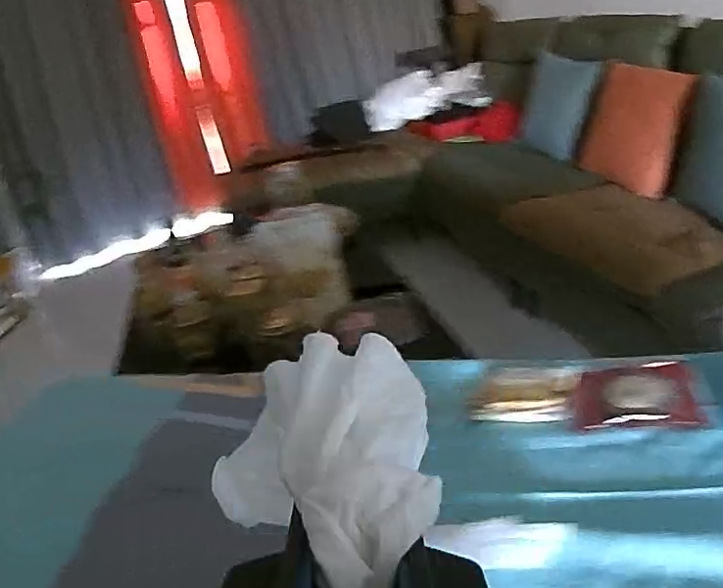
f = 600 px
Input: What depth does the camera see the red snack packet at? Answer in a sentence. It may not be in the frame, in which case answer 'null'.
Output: Judging by eye, the red snack packet is 338 mm from the camera.
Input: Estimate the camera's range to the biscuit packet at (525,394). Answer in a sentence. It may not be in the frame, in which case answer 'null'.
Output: In camera coordinates, the biscuit packet at (525,394) has a depth of 364 mm.
